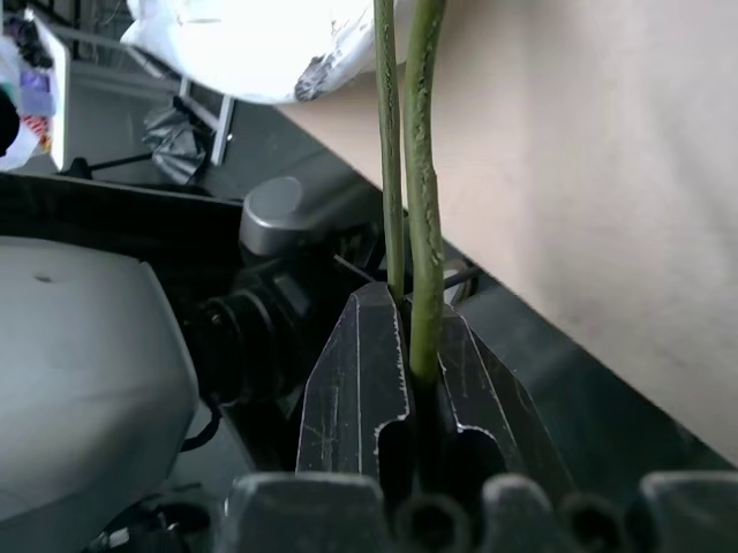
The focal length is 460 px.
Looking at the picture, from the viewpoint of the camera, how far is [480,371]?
6.6 centimetres

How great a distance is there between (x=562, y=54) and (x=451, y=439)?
0.109 metres

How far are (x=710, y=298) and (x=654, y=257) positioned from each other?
1.5 centimetres

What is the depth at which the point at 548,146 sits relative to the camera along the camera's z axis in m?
0.127

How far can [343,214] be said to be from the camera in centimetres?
41.9

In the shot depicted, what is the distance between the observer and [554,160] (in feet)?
0.412

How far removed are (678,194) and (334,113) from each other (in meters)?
0.128

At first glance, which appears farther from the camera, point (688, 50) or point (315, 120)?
point (315, 120)

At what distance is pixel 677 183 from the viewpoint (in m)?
0.106

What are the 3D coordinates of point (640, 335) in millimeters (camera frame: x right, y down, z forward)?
(70, 15, 115)

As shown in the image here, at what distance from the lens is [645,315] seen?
114mm

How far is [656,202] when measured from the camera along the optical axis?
109 millimetres

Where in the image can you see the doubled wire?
(421,207)

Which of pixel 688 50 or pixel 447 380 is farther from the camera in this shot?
pixel 688 50

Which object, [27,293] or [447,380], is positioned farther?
[27,293]

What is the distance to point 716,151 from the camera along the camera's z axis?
0.326 ft

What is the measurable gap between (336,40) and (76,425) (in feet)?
0.632

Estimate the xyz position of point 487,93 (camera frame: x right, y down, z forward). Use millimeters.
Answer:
(37, -55, 138)
